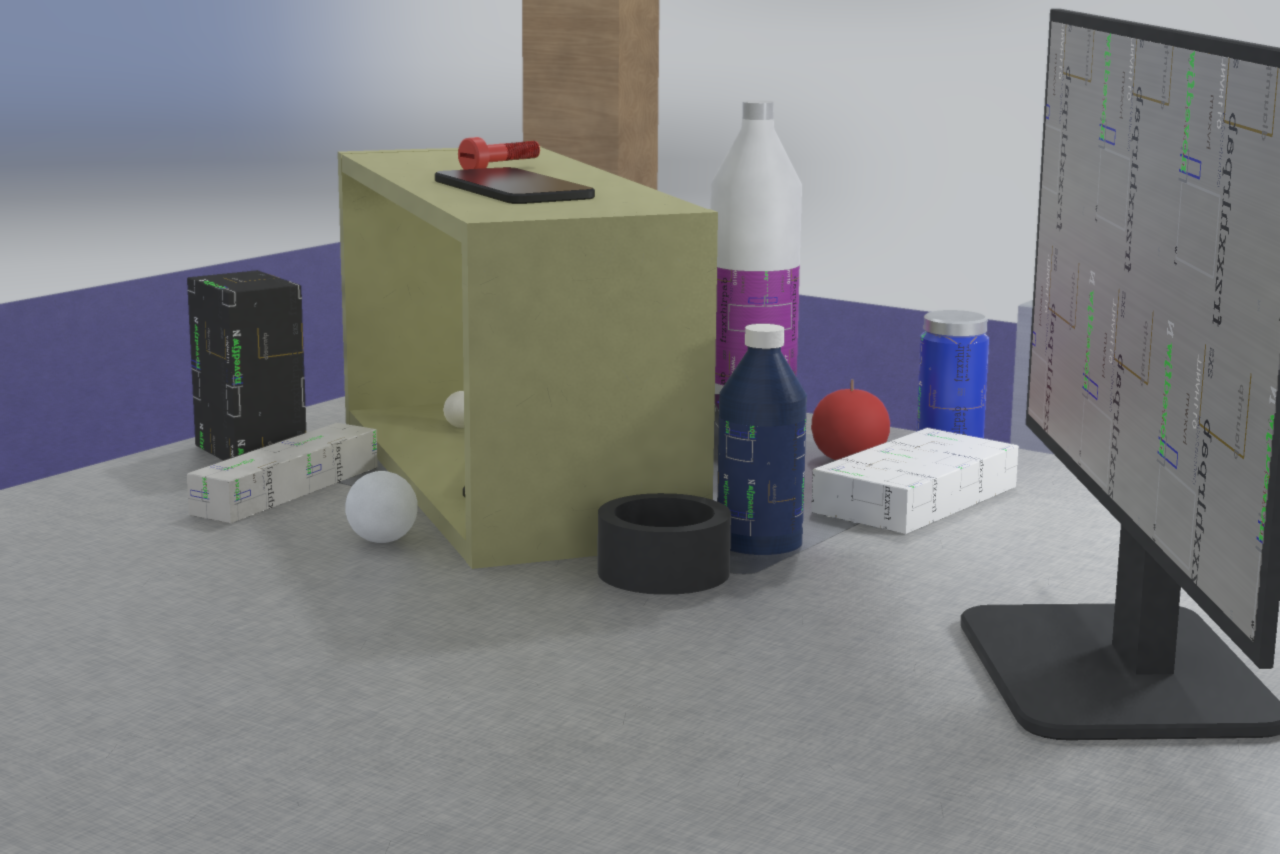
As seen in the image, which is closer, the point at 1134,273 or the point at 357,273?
the point at 1134,273

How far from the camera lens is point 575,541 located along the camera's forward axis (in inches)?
59.91

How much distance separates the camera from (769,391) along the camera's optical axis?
1.509 m

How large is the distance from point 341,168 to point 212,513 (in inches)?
15.66

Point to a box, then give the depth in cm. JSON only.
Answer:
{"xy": [281, 472], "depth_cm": 165.1}

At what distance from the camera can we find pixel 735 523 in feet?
5.043

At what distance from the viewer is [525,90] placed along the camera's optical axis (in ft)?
11.529

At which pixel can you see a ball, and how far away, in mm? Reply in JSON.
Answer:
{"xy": [381, 507], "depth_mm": 1529}

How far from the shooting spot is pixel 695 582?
4.750 ft

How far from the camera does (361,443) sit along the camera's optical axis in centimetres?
174.3

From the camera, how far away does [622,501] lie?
4.943 ft

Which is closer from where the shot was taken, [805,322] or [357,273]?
[357,273]

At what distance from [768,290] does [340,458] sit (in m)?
0.447

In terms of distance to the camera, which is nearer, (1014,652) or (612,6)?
(1014,652)

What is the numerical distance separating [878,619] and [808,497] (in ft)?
0.989

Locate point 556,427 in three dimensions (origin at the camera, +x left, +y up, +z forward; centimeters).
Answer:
(6.3, 0.0, 149.4)

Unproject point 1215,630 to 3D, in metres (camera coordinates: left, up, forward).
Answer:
(-0.404, -0.143, 1.383)

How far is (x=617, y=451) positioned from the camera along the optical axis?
151.6 centimetres

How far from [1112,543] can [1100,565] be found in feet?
0.197
